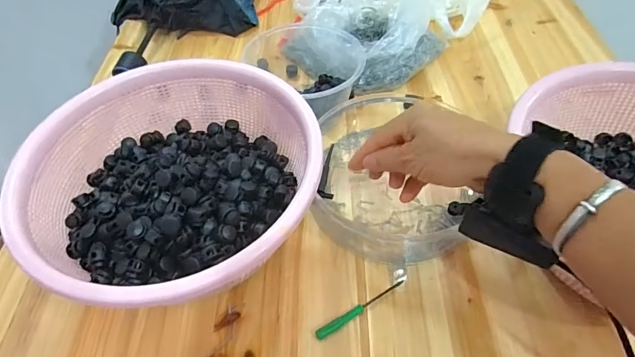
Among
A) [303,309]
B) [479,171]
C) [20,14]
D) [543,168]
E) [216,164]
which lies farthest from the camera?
[20,14]

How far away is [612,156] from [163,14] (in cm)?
64.7

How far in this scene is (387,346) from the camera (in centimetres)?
37.4

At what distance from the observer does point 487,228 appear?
32.8 cm

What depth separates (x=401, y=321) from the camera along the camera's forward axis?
38.7 centimetres

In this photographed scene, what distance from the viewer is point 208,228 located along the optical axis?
38.3 cm

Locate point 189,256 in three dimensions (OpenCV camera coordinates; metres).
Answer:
(-0.110, 0.067, 0.362)

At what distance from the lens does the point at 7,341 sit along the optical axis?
38.9cm

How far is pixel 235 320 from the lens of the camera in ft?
1.29

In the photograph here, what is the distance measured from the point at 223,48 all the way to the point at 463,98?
0.38 meters

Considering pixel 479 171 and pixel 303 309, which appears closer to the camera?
pixel 479 171

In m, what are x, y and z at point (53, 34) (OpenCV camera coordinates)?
(-0.938, -0.510, 1.499)

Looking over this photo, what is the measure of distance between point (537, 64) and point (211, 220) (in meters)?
0.51

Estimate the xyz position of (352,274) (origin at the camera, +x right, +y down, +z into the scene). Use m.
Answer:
(0.034, 0.095, 0.417)

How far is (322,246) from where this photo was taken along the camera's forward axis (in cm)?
43.7

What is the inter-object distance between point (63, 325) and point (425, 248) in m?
0.35

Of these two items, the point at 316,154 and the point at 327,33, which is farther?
the point at 327,33

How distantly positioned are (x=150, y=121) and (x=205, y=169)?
0.20 meters

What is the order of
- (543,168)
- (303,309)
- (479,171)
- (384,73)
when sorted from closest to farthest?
(543,168) < (479,171) < (303,309) < (384,73)

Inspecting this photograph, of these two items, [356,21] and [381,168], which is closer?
[381,168]

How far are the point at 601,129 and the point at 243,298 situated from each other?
449mm

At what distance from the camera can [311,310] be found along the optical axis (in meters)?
0.40

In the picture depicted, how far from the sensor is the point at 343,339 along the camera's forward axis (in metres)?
0.38
